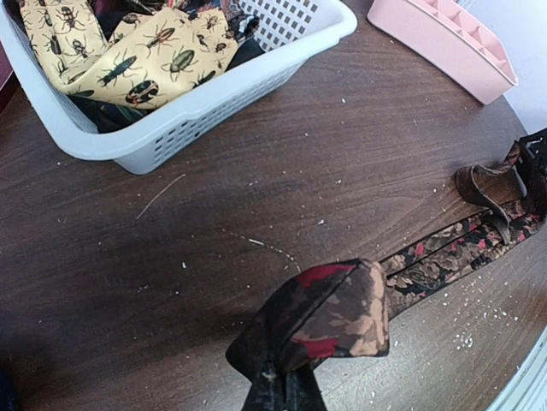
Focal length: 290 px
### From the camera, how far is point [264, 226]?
Approx. 23.6 cm

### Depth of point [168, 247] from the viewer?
Approx. 21.0 cm

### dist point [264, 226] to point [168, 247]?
Approx. 7.9 cm

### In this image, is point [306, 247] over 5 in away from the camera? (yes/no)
Yes

